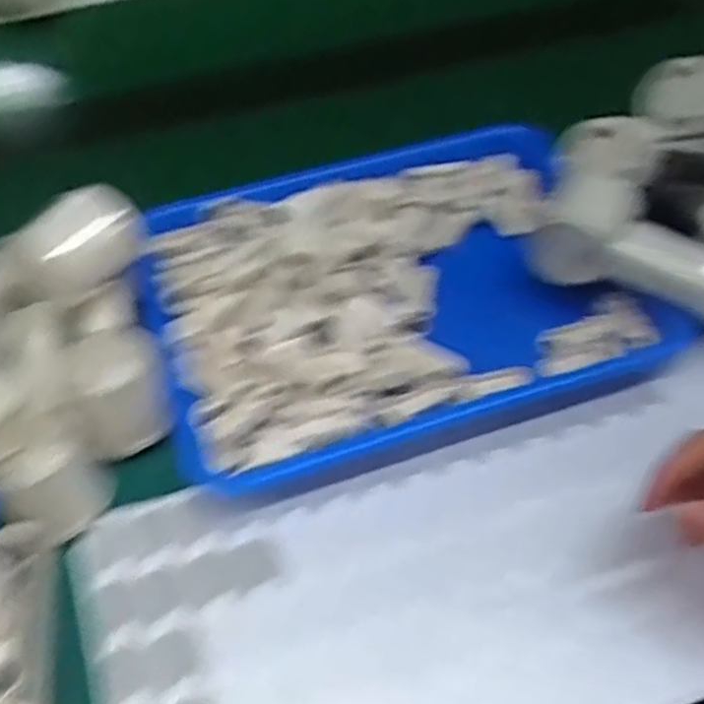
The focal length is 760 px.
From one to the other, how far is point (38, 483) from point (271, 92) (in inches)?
19.75

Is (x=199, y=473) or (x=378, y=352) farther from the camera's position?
(x=378, y=352)

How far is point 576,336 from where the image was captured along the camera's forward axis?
1.692 feet

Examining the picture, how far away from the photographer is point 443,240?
22.95 inches

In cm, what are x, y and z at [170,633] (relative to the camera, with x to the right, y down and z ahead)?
(-9.7, 15.1, 40.0)

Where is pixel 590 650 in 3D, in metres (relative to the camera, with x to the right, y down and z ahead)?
(0.126, 0.158, 0.401)

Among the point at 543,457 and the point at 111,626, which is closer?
the point at 111,626

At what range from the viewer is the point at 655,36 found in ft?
2.845

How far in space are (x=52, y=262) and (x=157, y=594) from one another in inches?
8.24

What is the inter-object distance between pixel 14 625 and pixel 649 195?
468 millimetres

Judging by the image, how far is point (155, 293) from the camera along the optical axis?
513mm

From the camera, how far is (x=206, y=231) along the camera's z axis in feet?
1.805

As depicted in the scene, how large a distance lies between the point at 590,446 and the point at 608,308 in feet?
0.361

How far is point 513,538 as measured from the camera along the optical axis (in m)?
0.437

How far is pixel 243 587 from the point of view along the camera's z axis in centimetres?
41.6

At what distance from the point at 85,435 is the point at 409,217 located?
28.4 cm

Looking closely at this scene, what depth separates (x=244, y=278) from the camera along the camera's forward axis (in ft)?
1.719

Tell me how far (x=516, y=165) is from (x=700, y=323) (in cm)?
19.1

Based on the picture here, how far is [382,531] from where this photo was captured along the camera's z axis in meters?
0.438

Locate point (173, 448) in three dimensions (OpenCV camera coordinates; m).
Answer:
(-0.110, 0.059, 0.462)

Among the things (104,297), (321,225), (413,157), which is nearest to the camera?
(104,297)

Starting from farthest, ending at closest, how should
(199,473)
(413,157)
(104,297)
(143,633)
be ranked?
(413,157) > (104,297) > (199,473) > (143,633)
